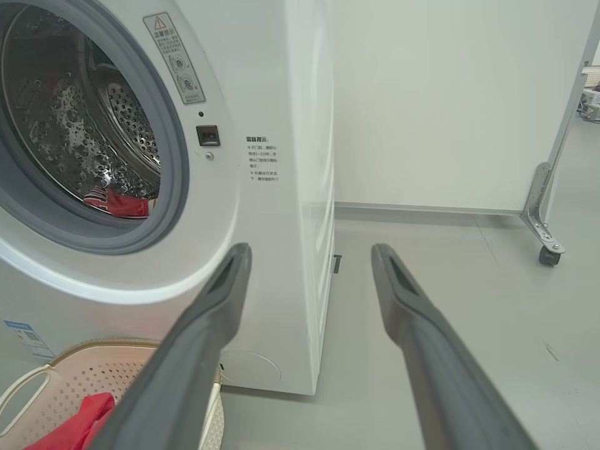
how far away is the point at (x=397, y=50) from the camera in this shot

About 78.7 centimeters

Measure the point at (x=582, y=343) to the point at (x=590, y=370), straight line.

About 6.9 centimeters

Does the point at (x=590, y=370) lie farther from the camera than the point at (x=506, y=232)?

No

Give the depth of the point at (x=543, y=336) relative to the camera.

About 61.8 centimeters

